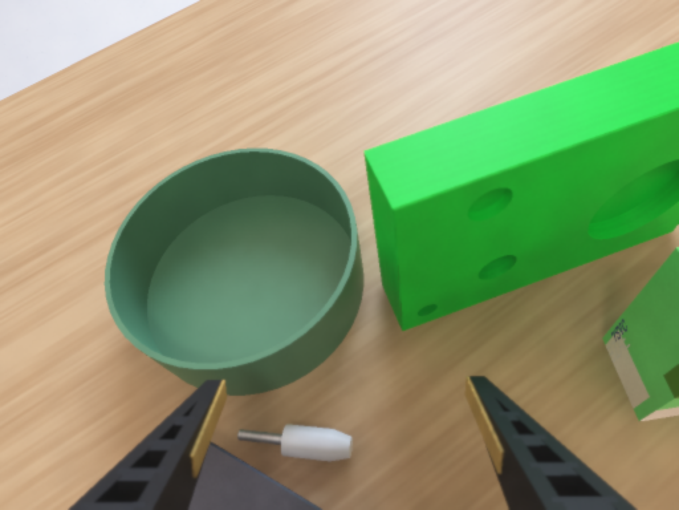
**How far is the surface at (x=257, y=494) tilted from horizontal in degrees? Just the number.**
0

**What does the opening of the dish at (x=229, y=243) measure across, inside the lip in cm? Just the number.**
9.7

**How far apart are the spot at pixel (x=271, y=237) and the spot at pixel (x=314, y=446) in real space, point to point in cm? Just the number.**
9.8

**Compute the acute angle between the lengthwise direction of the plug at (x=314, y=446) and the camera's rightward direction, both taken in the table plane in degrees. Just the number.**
8

